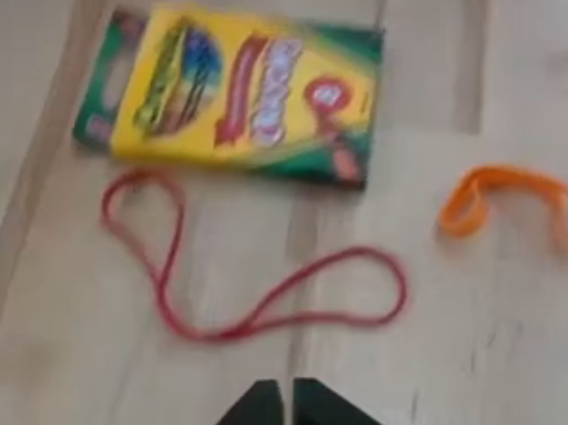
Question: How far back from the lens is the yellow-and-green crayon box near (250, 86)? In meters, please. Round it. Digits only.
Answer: 0.24

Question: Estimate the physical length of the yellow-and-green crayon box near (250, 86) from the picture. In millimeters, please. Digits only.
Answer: 114

